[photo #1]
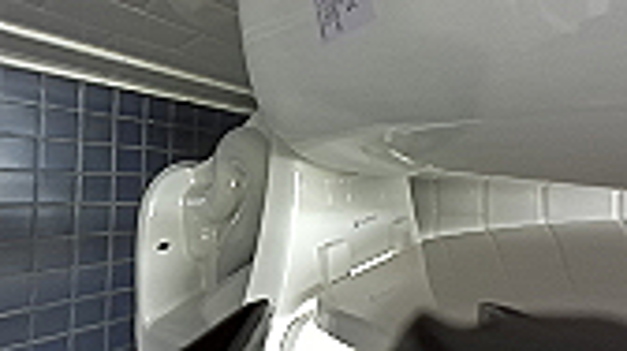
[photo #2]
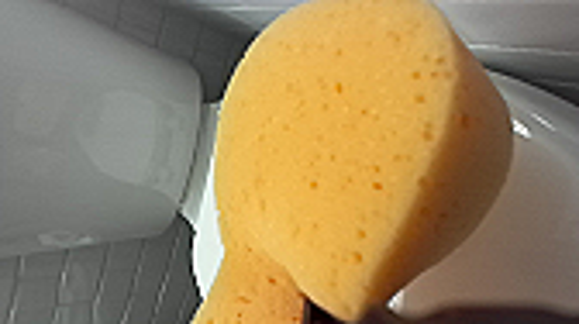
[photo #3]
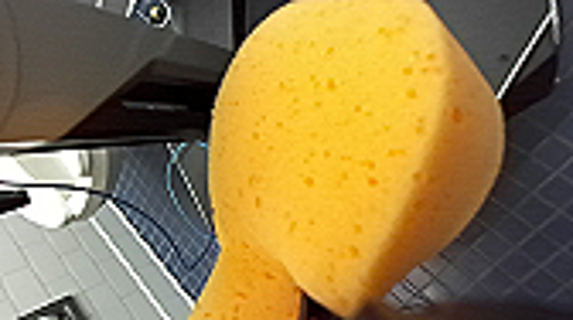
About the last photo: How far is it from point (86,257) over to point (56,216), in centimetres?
Approx. 50.0 centimetres

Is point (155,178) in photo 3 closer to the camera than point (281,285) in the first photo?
No

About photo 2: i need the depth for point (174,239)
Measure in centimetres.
Approx. 80.4 centimetres

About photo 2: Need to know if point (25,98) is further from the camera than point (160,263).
No

